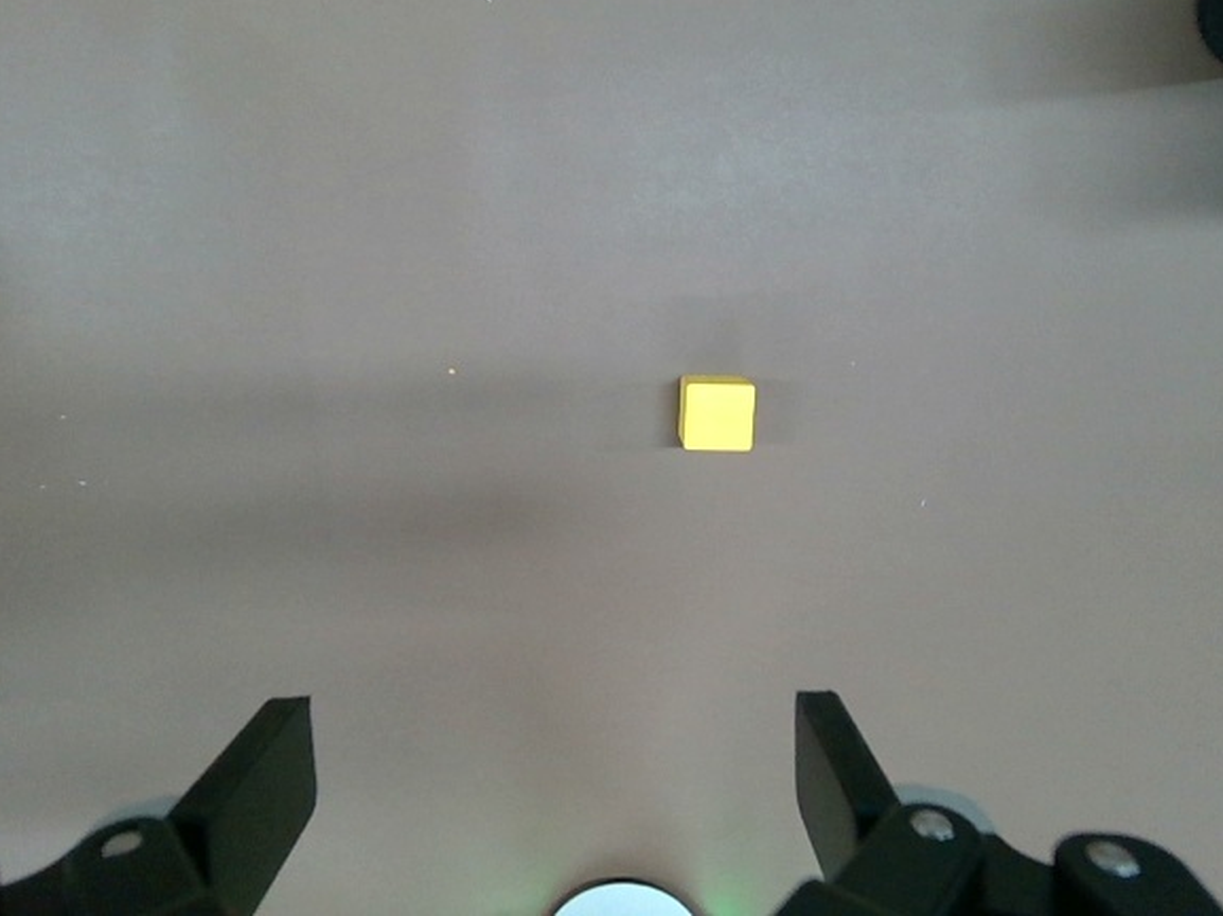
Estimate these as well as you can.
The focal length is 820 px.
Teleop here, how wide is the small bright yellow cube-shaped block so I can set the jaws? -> Roughly 0.052 meters.
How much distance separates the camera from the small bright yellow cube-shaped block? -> Roughly 0.597 meters.
